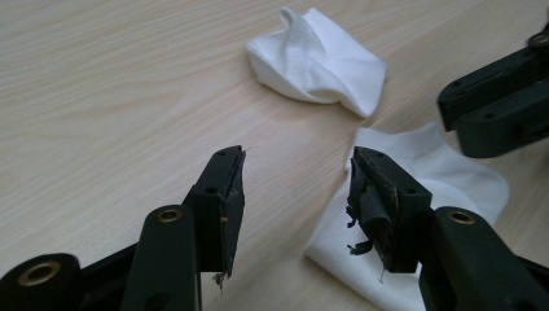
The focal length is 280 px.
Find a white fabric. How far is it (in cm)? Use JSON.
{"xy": [310, 61], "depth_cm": 18.6}
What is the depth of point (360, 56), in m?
0.21
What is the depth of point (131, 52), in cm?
19.5
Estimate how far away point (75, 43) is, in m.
0.19
